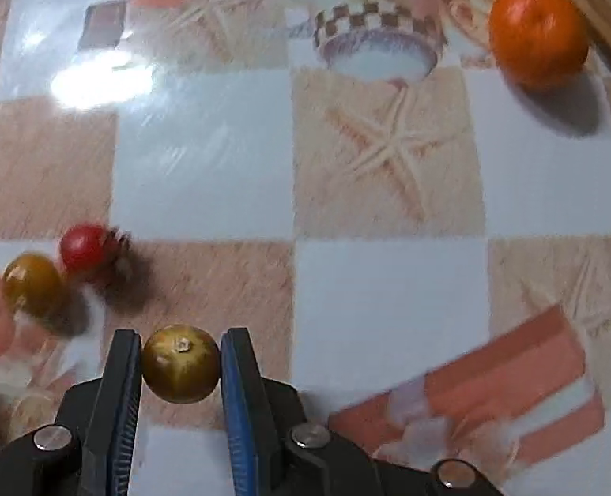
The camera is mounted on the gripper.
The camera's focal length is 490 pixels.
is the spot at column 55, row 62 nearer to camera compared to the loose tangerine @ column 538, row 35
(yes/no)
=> no
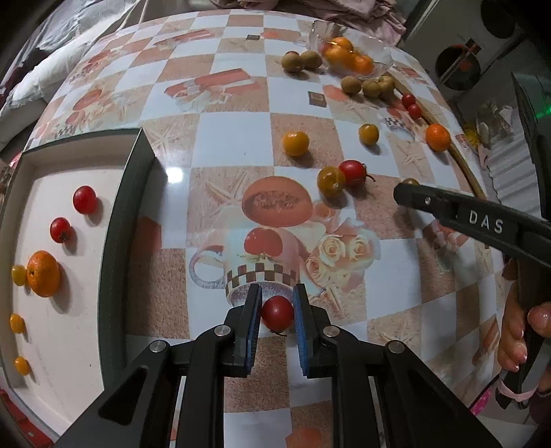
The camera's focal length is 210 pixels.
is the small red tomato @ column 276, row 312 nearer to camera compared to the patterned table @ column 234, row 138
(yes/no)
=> yes
